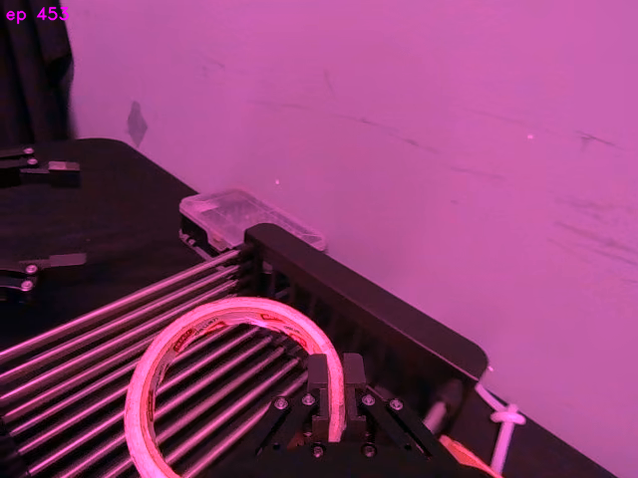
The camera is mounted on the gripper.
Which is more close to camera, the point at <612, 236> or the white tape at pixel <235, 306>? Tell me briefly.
the white tape at pixel <235, 306>
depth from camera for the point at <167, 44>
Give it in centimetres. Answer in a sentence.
The depth is 52.8 cm.
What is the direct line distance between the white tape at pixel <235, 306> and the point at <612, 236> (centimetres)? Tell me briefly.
Straight line: 24.5 cm.
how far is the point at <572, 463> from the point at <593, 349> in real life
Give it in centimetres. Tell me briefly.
Best guess: 8.9 cm.
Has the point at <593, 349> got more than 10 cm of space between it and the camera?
yes
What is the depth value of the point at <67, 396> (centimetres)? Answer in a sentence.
I'd estimate 26.2 cm.
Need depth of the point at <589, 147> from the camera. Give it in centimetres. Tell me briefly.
25.0 cm.
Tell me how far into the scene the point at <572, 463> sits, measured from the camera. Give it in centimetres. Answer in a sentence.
It's about 29.2 cm away.
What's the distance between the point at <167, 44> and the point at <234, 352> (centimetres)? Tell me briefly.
Roughly 43.5 cm.
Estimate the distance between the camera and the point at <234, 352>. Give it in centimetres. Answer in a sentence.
It's 32.9 cm away.
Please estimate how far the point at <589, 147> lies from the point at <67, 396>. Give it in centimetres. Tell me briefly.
Just about 38.2 cm.
